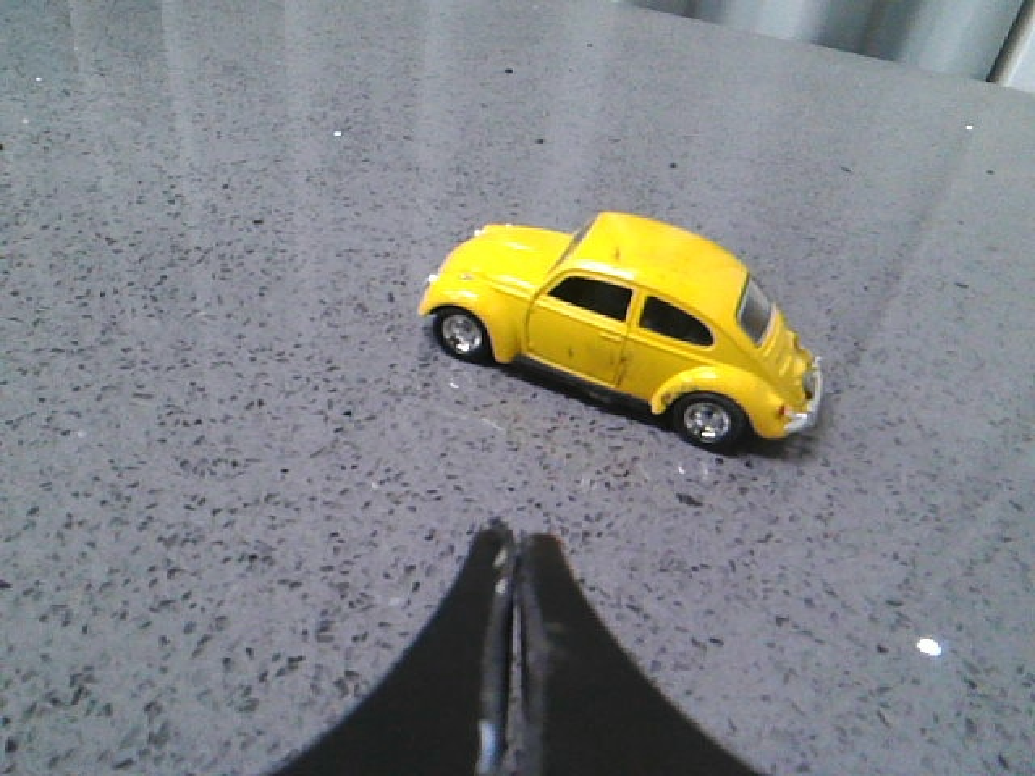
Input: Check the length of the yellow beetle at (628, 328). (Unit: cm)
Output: 10.6cm
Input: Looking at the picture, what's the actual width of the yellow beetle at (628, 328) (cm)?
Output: 4.8cm
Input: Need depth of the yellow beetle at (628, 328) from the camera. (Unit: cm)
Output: 19.8cm
